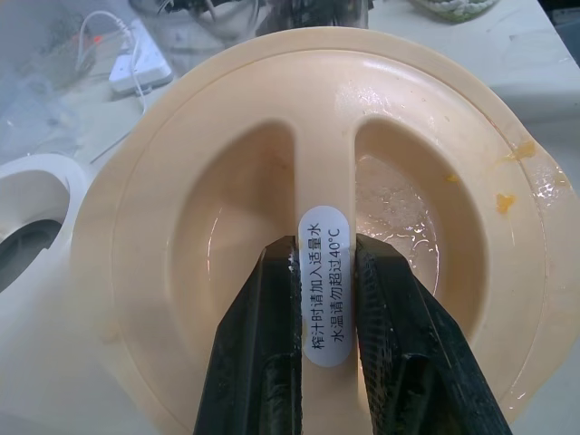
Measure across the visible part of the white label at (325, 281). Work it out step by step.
Actual span ≈ 4.0 cm
Endpoints: (323, 205), (329, 367)
Span in pixels = √((329 − 323)² + (367 − 205)²) = 162 px
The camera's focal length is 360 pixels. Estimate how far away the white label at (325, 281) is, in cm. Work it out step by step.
Depth = focal length × actual span / span in pixels = 360 × 4.0 / 162 = 8.9 cm
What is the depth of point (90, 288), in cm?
9.5
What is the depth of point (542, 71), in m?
0.326
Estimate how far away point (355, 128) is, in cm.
9.7
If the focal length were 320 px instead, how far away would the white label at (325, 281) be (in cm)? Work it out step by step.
Depth = focal length × actual span / span in pixels = 320 × 4.0 / 162 = 7.9 cm
